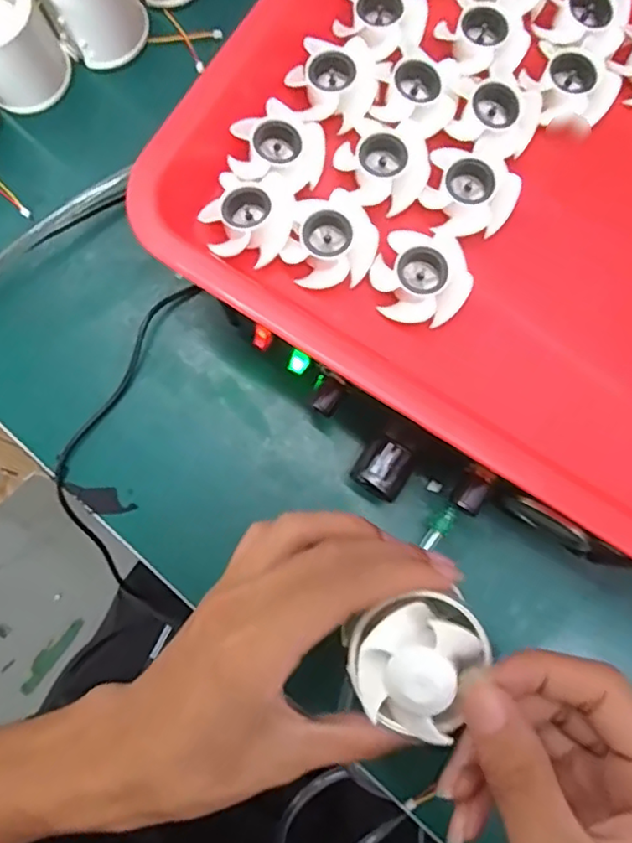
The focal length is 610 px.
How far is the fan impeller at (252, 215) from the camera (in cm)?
28.4
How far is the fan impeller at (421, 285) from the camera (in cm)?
27.8
